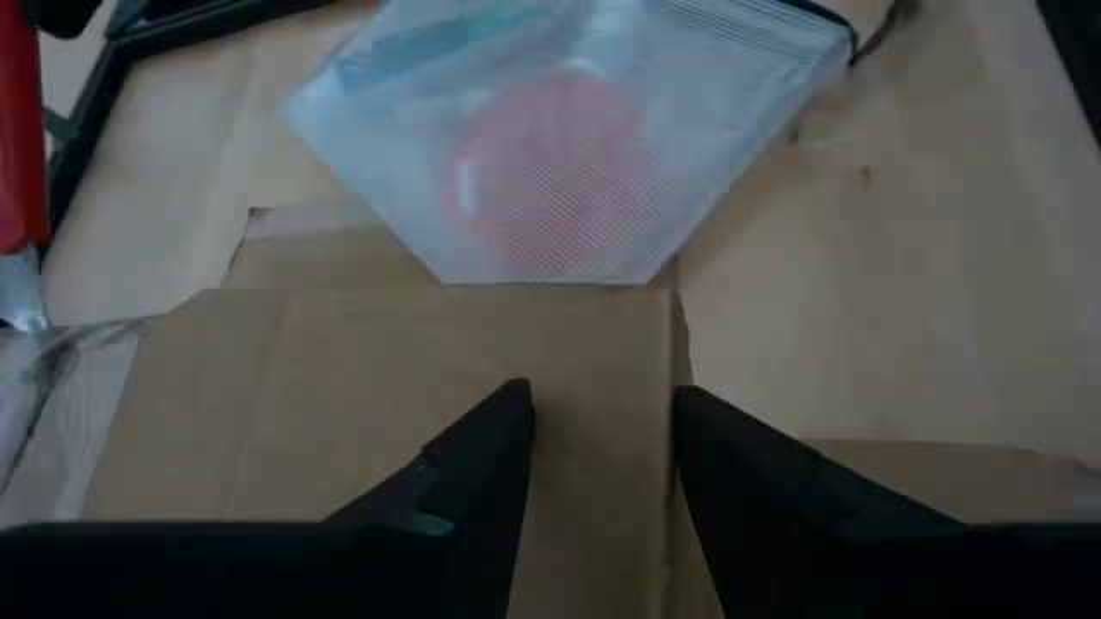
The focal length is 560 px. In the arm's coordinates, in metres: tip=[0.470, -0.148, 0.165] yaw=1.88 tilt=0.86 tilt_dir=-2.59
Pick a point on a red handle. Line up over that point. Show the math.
Red handle: at (24, 220)
Where the gripper would land: (606, 411)
Offset right in the picture: about -0.147 m
Offset up in the picture: about 0.055 m
Picture right, in the arm's axes = (cos(yaw), sin(yaw)) = (cos(1.88), sin(1.88)) = (-0.304, 0.953)
Picture up, in the arm's axes = (-sin(yaw), cos(yaw)) = (-0.953, -0.304)
Move = offset right * picture right + offset up * picture up = -0.147 * (-0.304, 0.953) + 0.055 * (-0.953, -0.304) = (-0.008, -0.157) m
New position = tip + move = (0.470, -0.148) + (-0.008, -0.157) = (0.462, -0.305) m
Length of the move = sqrt((-0.008)^2 + (-0.157)^2) = 0.157 m
Lined up before moving (within 0.02 m)? 0.157 >= 0.02, so no
